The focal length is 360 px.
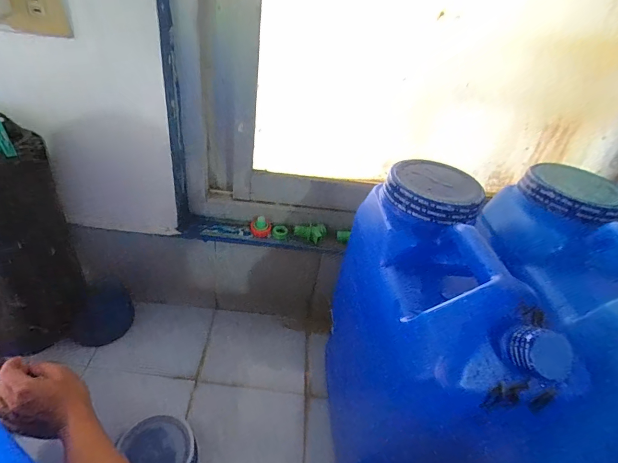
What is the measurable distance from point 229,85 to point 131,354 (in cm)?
51.9

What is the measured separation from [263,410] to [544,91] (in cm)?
67.8

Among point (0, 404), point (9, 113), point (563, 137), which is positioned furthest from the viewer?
point (563, 137)

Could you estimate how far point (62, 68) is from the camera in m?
0.490

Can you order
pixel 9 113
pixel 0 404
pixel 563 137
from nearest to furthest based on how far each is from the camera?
pixel 0 404, pixel 9 113, pixel 563 137

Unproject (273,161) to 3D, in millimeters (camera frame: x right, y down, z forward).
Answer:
(-77, -150, 760)

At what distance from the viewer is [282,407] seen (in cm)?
61.9

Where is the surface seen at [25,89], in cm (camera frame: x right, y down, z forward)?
(-42.4, -21.2, 50.2)

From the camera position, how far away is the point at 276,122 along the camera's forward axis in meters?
0.730

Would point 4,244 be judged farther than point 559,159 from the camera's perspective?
No

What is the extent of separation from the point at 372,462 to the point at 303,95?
63.5cm

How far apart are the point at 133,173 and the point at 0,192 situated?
0.627 ft

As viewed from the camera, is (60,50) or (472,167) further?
(472,167)

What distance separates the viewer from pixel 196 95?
1.822 feet

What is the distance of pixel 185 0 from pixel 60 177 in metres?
0.360

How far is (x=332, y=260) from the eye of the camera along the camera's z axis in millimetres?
703

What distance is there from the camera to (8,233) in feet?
1.530

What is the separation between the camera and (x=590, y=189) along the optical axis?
20.04 inches

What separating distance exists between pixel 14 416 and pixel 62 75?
0.479 m

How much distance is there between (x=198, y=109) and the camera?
1.874ft

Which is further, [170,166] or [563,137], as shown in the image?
[563,137]

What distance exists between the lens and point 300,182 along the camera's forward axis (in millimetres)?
652

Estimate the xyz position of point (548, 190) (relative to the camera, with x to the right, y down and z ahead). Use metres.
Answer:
(0.311, -0.053, 0.499)
